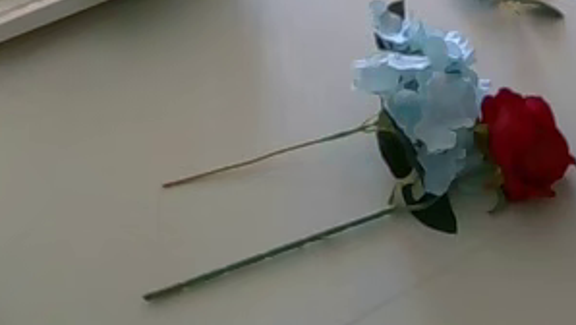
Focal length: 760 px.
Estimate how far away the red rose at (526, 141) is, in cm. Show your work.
Actual size ≈ 8.8 cm
Endpoints: (506, 89), (547, 196)
Size in pixels = sqrt((547 - 506)^2 + (196 - 89)^2) = 115 px
Depth = focal length * actual size / size in pixels = 760 * 8.8 / 115 = 58.2 cm
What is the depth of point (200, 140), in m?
0.683
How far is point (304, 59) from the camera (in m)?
0.755
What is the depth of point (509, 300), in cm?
53.4
